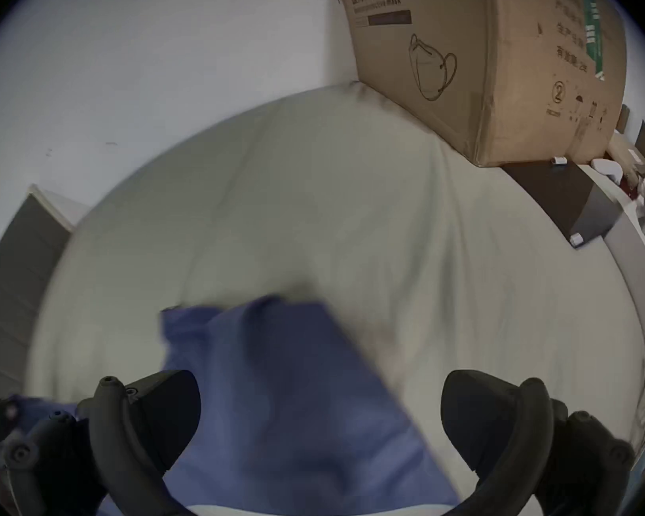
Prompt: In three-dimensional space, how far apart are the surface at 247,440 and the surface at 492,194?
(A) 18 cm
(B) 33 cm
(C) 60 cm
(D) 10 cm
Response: B

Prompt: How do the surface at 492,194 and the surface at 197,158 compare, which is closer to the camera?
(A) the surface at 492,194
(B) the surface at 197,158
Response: A

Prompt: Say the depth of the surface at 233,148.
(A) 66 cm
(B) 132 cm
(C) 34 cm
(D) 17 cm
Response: C

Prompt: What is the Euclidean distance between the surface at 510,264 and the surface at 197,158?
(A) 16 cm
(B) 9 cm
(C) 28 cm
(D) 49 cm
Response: D

